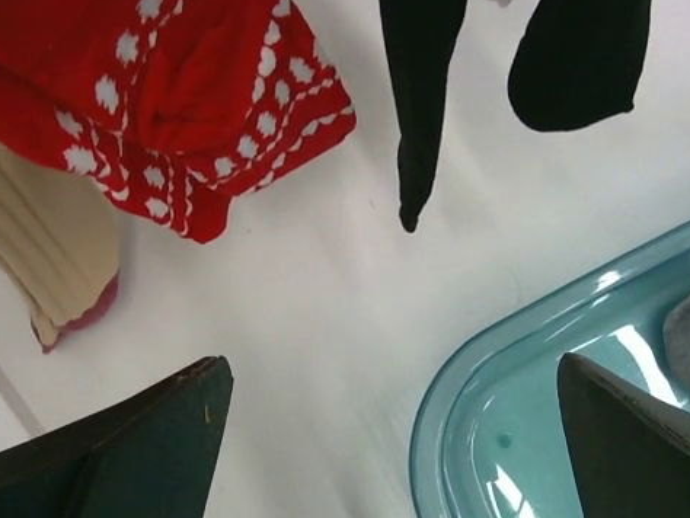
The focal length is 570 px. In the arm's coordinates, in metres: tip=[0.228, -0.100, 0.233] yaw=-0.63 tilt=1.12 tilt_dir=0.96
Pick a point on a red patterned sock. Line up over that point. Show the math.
Red patterned sock: pixel (176, 64)
Where the gripper would land: (409, 411)
Gap right in the image ≈ -0.071 m
Gap up in the image ≈ 0.103 m
Image right, in the arm's axes = (cos(yaw), sin(yaw)) = (cos(-0.63), sin(-0.63)) = (0.808, -0.589)
Image up, in the arm's axes = (-sin(yaw), cos(yaw)) = (0.589, 0.808)
Move = gap right × image right + gap up × image up = -0.071 × (0.808, -0.589) + 0.103 × (0.589, 0.808) = (0.003, 0.125) m
Goal = tip + move = (0.228, -0.100) + (0.003, 0.125) = (0.231, 0.025) m
Length of the move = √(0.003² + 0.125²) = 0.125 m
Lined up already (within 0.02 m)? 0.125 ≥ 0.02, so no
